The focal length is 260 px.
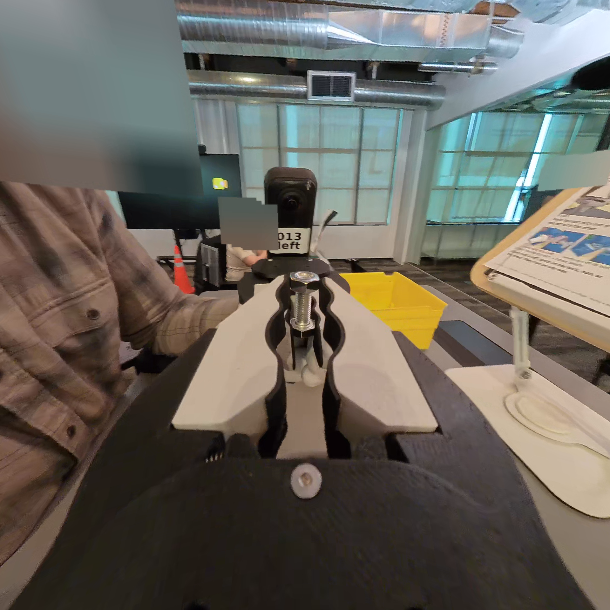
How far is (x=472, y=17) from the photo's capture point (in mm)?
2549

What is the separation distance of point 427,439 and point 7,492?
345 millimetres

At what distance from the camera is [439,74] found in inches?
159.09

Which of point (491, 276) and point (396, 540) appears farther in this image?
point (491, 276)

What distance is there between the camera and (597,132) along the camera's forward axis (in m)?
4.394

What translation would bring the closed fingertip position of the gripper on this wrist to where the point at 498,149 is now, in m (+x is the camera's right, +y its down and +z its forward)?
(3.706, -2.963, 4.738)

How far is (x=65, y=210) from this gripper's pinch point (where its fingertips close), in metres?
0.313

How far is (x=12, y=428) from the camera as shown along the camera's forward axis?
0.223 metres

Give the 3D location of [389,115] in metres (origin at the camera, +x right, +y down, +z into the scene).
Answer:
(1.563, -3.490, 4.705)

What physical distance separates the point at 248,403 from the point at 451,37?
402.6 centimetres

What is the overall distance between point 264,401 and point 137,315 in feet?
1.370

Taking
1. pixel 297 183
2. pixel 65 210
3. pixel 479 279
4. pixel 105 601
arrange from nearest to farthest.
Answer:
1. pixel 105 601
2. pixel 297 183
3. pixel 65 210
4. pixel 479 279

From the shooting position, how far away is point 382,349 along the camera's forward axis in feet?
0.283

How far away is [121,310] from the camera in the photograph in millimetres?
389

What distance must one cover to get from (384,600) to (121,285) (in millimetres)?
438

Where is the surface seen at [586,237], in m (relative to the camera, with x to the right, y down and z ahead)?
(0.357, -0.086, 0.324)

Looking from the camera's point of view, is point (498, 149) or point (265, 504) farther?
point (498, 149)

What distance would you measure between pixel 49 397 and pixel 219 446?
1.011 feet

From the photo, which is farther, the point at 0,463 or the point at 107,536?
the point at 0,463

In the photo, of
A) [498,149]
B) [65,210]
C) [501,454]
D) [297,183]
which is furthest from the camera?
[498,149]

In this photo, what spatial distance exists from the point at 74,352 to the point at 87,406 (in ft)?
0.209

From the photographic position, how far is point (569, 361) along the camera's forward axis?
2.331 metres

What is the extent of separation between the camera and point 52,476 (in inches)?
10.07

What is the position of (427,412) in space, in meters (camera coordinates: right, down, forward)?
(0.032, 0.028, 0.067)

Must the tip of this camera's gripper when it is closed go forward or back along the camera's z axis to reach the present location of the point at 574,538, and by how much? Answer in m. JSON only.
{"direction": "forward", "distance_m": 0.081}

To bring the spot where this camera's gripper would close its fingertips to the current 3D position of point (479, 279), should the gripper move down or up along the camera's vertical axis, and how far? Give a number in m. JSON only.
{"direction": "up", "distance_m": 0.026}

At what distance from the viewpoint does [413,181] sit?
4.839 meters
